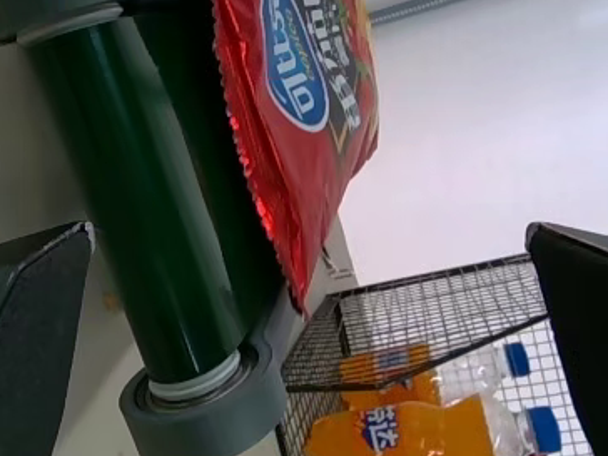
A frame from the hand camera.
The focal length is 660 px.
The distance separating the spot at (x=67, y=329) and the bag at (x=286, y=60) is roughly eleven centimetres.
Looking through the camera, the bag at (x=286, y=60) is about eighteen centimetres away.
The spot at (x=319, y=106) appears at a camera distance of twenty-one centimetres.
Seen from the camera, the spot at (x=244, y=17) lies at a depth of sixteen centimetres.
